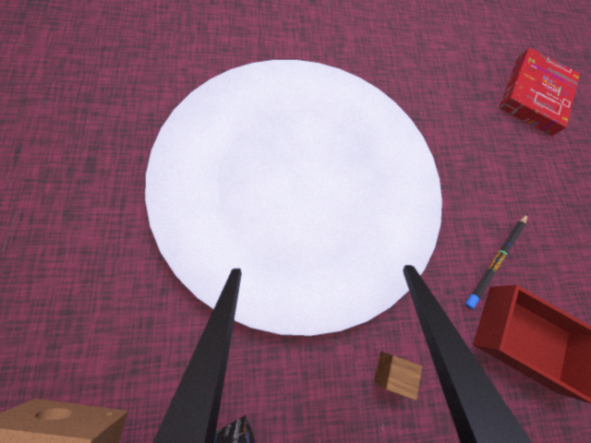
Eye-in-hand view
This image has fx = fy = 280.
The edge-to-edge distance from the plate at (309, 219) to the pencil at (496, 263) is 5.1 cm.
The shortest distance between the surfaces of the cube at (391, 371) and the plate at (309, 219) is 2.8 cm.
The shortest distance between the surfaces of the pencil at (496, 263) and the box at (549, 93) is 11.2 cm.
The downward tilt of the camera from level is 72 degrees.
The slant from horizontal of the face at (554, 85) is 0 degrees.
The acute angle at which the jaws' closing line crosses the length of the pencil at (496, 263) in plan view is 47 degrees.
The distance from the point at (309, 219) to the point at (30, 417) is 22.1 cm.
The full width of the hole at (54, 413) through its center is 1.8 cm.
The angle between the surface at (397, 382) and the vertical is 90 degrees.
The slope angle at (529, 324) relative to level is 0 degrees.
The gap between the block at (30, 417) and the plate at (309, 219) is 8.6 cm.
